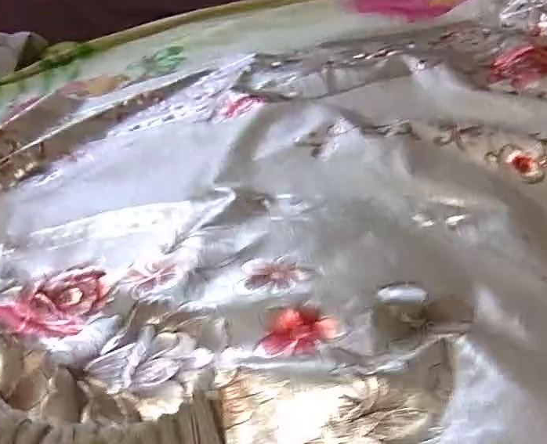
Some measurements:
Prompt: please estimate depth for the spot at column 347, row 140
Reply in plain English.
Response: The distance between the lens and the spot at column 347, row 140 is 40.1 cm.

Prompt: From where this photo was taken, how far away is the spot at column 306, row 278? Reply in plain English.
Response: From the lens, the spot at column 306, row 278 is about 27.5 cm away.

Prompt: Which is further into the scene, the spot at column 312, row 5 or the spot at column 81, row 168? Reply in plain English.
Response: Comparing how far the spot at column 312, row 5 and the spot at column 81, row 168 are from the camera, the farther is the spot at column 312, row 5.

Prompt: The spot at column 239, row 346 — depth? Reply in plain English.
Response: The scene depth at the spot at column 239, row 346 is 24.1 cm.

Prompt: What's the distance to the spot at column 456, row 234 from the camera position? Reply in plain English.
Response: The camera is separated from the spot at column 456, row 234 by 28.7 cm.

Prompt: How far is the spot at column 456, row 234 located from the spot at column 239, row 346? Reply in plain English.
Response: The spot at column 456, row 234 and the spot at column 239, row 346 sit about 12.6 cm from each other.

